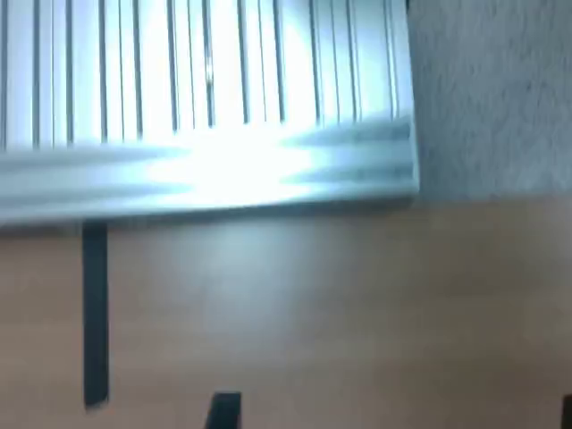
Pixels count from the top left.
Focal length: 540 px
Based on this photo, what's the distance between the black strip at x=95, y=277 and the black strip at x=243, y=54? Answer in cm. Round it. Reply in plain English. The distance of the black strip at x=95, y=277 from the black strip at x=243, y=54 is about 24 cm.
